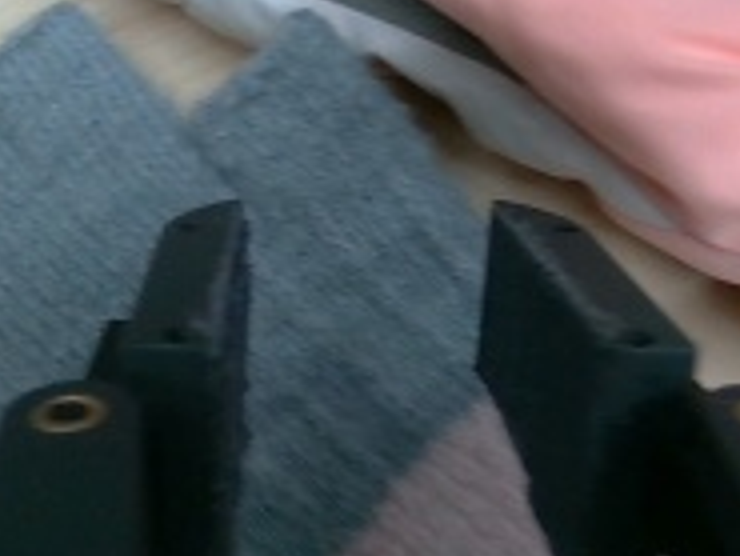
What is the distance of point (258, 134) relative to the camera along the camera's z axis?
141mm

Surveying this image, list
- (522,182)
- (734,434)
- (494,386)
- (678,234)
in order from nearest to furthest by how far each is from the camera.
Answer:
1. (734,434)
2. (494,386)
3. (678,234)
4. (522,182)

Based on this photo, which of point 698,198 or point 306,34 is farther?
point 306,34

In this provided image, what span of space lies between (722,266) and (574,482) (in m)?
0.063

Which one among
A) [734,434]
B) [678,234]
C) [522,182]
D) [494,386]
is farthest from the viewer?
[522,182]

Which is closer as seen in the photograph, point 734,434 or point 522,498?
point 734,434

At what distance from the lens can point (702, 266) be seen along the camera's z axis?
0.132 m

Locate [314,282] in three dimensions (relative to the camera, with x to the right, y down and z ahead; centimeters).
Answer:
(-0.9, 0.1, 13.2)

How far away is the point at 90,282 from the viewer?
0.458ft

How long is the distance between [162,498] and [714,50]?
88 mm

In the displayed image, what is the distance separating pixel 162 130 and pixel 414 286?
5.3 cm

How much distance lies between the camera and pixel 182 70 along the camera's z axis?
0.535 feet

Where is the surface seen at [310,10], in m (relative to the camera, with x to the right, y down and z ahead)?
(-0.010, -0.044, 0.139)

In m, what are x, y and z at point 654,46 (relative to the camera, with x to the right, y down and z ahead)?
(0.036, -0.030, 0.114)

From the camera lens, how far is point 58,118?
0.149 meters

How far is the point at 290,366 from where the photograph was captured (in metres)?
0.126

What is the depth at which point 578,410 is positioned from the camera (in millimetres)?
77

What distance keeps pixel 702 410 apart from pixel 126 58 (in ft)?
0.404

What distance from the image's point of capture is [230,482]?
0.255 ft

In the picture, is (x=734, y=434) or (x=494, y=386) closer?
(x=734, y=434)

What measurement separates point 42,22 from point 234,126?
0.049m

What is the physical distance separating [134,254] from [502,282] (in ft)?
0.229

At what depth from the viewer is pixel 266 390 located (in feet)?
0.407
